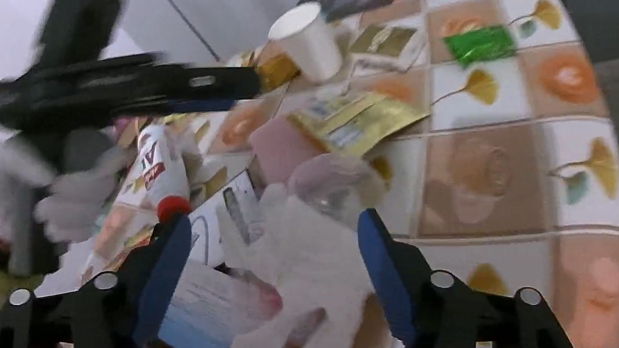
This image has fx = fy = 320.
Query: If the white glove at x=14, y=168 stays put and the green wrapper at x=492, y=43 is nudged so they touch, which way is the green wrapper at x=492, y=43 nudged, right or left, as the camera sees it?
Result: Left.
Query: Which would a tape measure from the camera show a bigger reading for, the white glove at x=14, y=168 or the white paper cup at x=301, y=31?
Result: The white paper cup.
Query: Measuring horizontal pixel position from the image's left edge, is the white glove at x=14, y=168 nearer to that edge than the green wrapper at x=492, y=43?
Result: Yes.
